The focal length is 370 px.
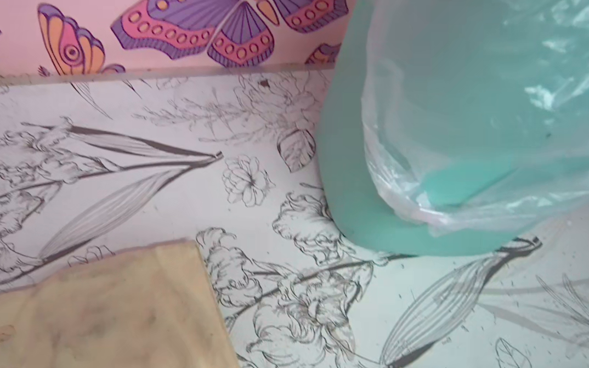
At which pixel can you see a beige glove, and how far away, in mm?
(75, 349), 246 mm

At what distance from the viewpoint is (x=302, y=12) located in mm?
512

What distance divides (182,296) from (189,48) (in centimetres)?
32.7

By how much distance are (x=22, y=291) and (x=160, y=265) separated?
112 mm

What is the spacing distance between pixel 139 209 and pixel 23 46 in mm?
262

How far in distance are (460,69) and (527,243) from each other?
0.306 meters

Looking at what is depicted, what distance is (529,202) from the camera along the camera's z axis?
0.915 feet

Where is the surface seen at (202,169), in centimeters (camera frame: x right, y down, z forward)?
(-10.3, -1.4, 38.8)

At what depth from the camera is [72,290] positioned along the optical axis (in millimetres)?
267

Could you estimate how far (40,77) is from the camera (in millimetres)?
426

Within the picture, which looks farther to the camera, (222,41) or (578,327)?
(222,41)

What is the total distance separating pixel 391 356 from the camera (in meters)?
0.324

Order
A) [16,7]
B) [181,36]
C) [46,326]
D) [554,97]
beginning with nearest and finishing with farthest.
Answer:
[554,97], [46,326], [16,7], [181,36]

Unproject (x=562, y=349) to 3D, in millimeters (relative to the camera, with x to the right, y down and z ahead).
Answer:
(227, 138, 371)

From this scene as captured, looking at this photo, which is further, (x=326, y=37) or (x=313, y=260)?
(x=326, y=37)

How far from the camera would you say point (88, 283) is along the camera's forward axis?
0.274m

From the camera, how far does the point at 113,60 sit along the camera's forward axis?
46.1cm

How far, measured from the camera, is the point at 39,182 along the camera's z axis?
1.075 feet
